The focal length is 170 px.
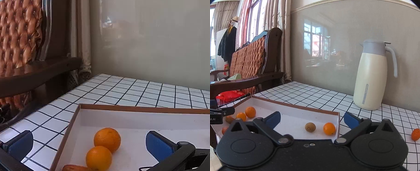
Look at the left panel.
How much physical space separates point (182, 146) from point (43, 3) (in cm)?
59.2

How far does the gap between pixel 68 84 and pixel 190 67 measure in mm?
459

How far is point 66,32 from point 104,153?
21.18 inches

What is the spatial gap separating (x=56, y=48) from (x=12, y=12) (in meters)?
0.250

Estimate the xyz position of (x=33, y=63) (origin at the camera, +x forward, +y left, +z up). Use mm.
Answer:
(506, 222, 69)

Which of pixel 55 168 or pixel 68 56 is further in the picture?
pixel 68 56

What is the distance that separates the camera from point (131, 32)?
619 mm

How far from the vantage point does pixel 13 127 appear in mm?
290

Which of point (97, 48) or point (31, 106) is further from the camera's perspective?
point (97, 48)

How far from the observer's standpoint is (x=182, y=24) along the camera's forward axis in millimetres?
539

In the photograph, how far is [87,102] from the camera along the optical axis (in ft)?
1.389

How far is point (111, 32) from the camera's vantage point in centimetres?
64.9

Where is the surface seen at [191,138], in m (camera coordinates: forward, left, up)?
(0.275, -0.159, -0.094)

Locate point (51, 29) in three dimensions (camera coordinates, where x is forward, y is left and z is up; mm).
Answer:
(539, 177, 190)

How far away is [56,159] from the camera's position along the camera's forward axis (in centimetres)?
17.6

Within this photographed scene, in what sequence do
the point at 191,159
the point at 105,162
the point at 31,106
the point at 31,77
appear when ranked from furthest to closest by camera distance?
the point at 31,106 → the point at 31,77 → the point at 105,162 → the point at 191,159

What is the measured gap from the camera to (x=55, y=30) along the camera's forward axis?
55.9cm

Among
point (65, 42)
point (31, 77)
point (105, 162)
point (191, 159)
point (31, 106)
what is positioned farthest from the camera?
point (65, 42)

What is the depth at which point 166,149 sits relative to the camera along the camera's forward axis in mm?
105

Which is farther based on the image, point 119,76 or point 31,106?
point 119,76

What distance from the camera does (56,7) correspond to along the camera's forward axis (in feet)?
1.779

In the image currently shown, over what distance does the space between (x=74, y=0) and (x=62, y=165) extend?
0.598 m

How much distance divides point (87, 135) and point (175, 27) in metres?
0.481
